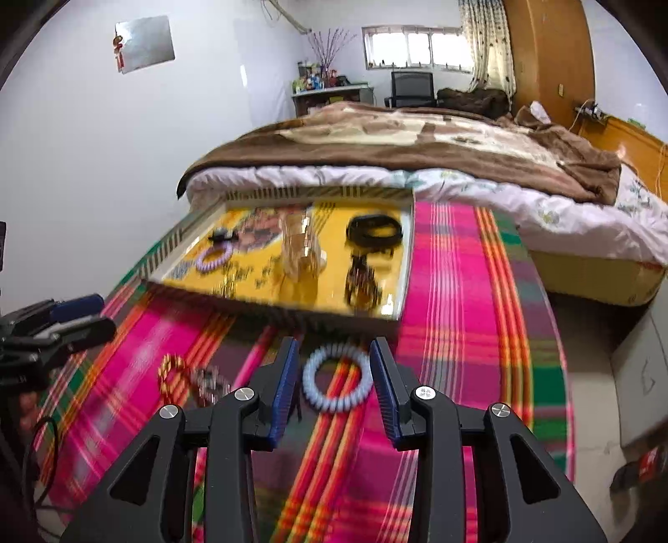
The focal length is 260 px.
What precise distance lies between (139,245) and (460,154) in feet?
5.25

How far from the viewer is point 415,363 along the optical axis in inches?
7.15

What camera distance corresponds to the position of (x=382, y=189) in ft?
1.12

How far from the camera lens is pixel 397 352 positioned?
19.1 centimetres

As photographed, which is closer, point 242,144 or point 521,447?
point 521,447

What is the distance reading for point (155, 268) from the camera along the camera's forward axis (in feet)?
0.97

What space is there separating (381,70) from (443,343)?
113.73 inches

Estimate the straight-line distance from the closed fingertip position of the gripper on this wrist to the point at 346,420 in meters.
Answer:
0.07

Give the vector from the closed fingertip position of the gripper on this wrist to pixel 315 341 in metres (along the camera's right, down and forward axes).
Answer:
(-0.015, 0.014, 0.081)

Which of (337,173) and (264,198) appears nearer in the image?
(264,198)

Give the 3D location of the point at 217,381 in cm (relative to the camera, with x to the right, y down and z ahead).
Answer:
(-9.3, 8.2, 18.3)

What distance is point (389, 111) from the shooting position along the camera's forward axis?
148.9 centimetres

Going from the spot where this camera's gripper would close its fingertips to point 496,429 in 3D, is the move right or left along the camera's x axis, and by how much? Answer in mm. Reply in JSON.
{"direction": "right", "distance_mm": 47}

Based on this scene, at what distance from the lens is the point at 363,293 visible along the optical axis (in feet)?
0.75

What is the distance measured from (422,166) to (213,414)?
0.70m

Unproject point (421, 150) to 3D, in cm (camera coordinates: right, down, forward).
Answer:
(28.5, -41.4, 71.4)

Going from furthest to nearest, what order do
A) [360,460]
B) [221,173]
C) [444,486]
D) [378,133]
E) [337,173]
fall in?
[378,133], [221,173], [337,173], [360,460], [444,486]

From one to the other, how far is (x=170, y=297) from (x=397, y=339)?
26.1 centimetres

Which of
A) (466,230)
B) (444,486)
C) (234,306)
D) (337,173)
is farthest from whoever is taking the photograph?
(337,173)

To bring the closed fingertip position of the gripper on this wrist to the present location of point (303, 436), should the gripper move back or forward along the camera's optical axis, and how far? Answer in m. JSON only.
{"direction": "forward", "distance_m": 0.022}

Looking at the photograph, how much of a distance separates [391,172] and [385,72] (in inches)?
92.57

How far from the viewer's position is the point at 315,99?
2.19 meters

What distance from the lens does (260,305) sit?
0.21m

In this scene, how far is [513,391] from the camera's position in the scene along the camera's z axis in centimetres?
14.5

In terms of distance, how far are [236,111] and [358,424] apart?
6.968 ft

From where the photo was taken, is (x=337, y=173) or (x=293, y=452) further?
(x=337, y=173)

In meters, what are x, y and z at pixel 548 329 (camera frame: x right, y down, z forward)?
(0.202, 0.046, 0.173)
